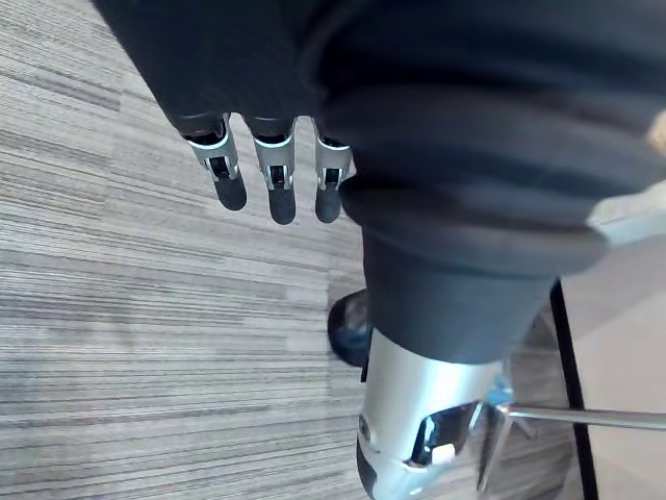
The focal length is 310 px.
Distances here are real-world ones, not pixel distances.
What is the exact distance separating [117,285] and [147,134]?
0.737 ft

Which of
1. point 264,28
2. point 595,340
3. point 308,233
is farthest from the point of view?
point 595,340

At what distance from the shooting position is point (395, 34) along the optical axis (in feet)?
0.167

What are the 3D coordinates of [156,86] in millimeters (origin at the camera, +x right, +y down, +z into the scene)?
(-49, -46, 84)

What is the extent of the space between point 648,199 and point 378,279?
0.840 m

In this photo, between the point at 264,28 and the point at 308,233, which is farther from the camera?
the point at 308,233

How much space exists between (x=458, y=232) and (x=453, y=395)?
4.4 centimetres

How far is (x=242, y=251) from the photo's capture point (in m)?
0.518

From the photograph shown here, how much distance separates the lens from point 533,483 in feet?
2.763

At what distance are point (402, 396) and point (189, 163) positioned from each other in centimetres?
52.2

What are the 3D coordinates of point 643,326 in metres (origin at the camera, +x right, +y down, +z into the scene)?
(0.997, 0.220, 1.039)

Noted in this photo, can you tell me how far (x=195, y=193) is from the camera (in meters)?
0.492

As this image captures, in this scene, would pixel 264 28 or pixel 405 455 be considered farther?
pixel 405 455

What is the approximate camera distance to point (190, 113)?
3.67 inches

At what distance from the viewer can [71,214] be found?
0.404 m

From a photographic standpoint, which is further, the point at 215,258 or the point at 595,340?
the point at 595,340

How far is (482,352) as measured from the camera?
0.072 metres

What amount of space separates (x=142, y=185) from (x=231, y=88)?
0.459 m

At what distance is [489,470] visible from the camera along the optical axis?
30.22 inches

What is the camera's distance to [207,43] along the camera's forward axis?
0.066m

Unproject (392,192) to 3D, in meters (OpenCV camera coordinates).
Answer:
(0.010, -0.013, 0.063)

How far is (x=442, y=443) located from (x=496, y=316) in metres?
0.043

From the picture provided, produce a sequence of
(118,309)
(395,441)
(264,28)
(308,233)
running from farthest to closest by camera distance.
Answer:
1. (308,233)
2. (118,309)
3. (395,441)
4. (264,28)
